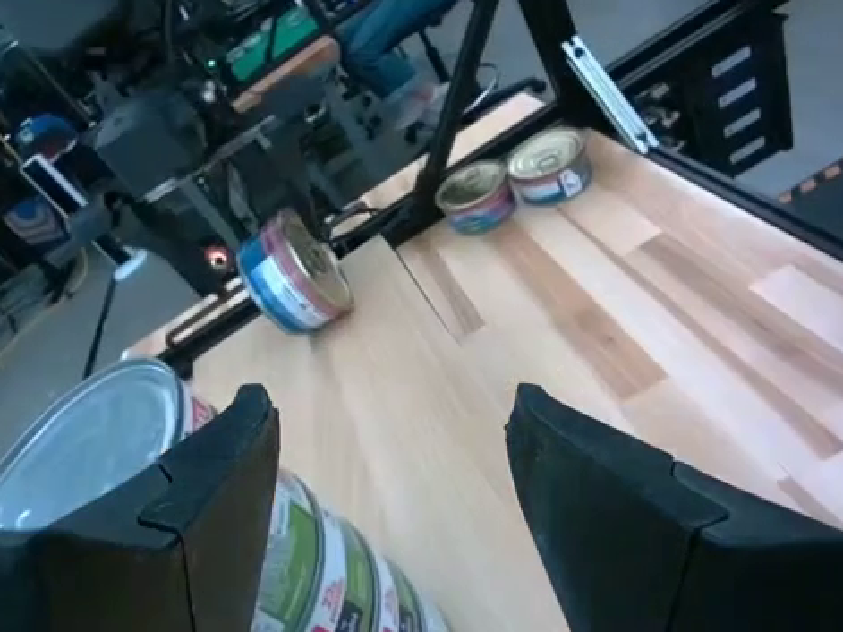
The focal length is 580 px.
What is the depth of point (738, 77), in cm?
68.6
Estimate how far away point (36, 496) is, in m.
0.157
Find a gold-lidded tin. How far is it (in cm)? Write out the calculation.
Location: (550, 165)
Edge pixels: (508, 178), (588, 158)
Span in the image = sqrt((588 - 508)**2 + (178 - 158)**2) = 82 px
Actual span ~ 8.3 cm
Depth = focal length * actual span / span in the image = 580 * 8.3 / 82 = 58.7 cm
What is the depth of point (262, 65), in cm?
192.2
